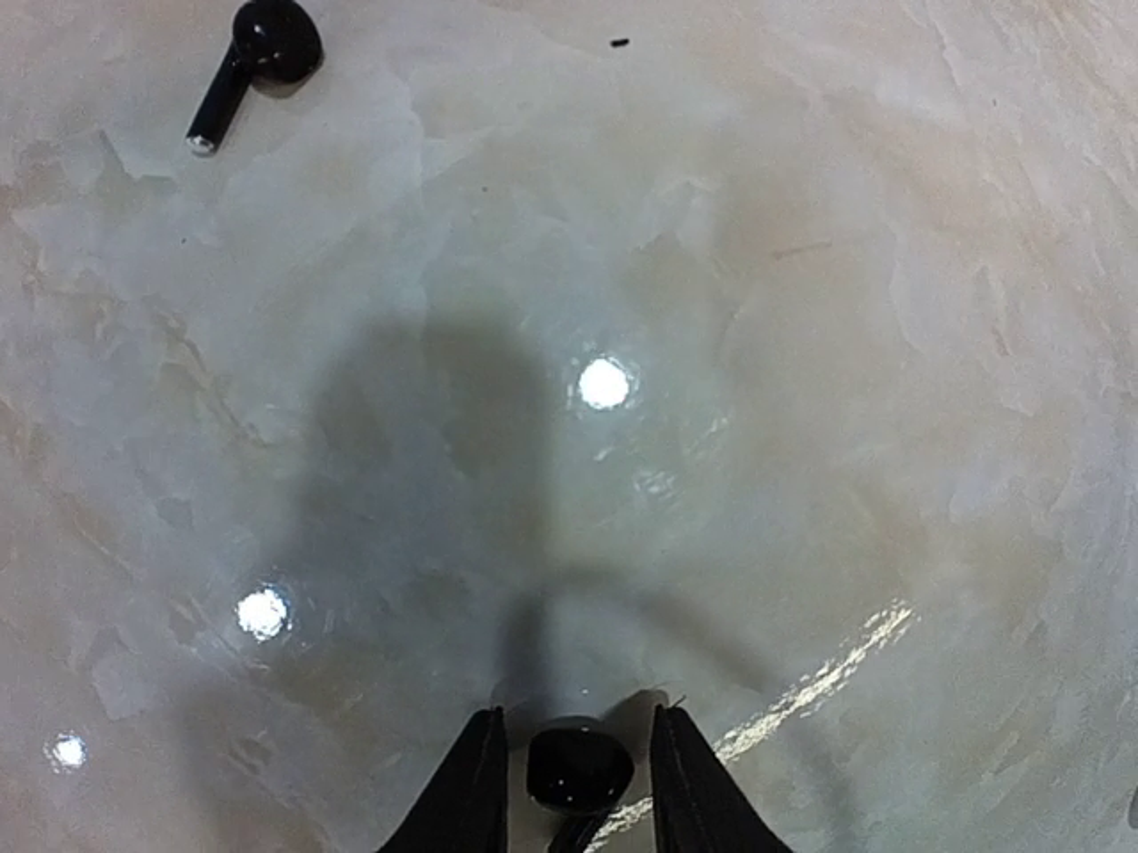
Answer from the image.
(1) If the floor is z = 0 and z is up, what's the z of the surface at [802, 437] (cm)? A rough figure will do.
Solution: 0
